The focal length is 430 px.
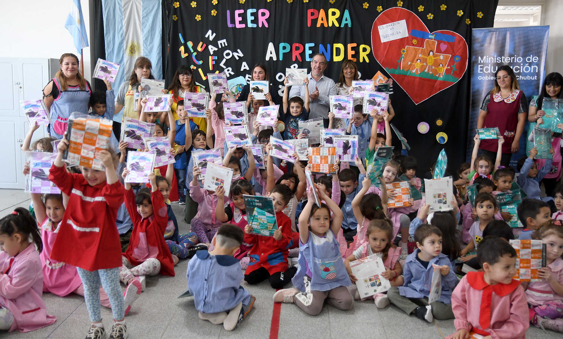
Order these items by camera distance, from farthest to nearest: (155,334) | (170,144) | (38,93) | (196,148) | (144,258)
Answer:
(38,93), (196,148), (170,144), (144,258), (155,334)

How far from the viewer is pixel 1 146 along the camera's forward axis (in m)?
6.36

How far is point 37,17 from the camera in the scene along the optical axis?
6.54 metres

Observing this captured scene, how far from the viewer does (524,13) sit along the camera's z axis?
714 centimetres

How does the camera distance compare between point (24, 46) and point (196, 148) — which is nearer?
point (196, 148)

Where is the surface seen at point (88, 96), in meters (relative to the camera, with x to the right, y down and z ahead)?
(-2.23, -0.84, 4.94)

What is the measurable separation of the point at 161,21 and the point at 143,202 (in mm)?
3942

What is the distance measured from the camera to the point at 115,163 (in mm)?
2561

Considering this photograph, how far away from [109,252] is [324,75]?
15.6 ft

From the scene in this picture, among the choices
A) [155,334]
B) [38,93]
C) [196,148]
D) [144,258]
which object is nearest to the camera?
[155,334]

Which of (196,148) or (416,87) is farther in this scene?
(416,87)

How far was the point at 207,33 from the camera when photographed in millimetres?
6496

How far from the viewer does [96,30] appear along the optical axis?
6.47 meters

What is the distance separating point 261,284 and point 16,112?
5.02m

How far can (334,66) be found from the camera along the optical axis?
6492 mm

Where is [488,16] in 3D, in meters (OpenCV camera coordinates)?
(3.07, -2.27, 6.37)

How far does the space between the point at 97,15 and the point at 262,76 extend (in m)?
2.95

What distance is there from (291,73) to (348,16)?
1.85 m

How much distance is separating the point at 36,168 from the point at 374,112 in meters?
3.53

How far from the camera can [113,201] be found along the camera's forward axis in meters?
2.35

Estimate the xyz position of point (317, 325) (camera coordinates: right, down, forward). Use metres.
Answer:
(0.24, 1.03, 2.82)

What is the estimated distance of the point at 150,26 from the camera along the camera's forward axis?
6.46 m

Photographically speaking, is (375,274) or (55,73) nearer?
(375,274)
